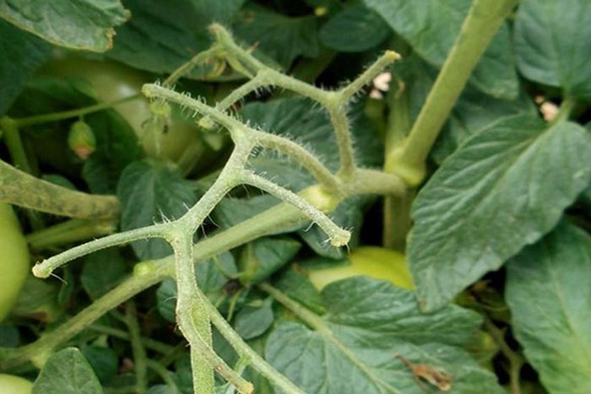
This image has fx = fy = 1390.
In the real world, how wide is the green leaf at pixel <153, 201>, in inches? About 1.4 inches across.
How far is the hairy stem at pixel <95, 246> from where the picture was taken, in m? It's 0.385 meters away.
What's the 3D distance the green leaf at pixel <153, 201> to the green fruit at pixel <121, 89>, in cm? Looks like 5.2 centimeters.
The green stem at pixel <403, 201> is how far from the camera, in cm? 54.8 centimeters.
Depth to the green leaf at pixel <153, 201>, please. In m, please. About 0.501 meters.
